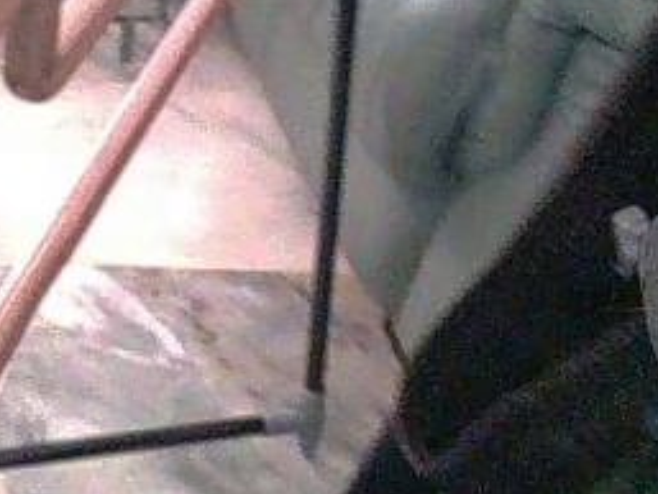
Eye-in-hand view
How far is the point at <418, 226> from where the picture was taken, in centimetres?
92.8 centimetres
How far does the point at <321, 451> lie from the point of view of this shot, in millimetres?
965 millimetres
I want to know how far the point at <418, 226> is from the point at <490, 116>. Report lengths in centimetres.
15.5 centimetres
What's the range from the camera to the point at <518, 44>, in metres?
0.761 metres
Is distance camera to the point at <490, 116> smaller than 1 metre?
yes
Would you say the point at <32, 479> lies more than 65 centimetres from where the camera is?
yes
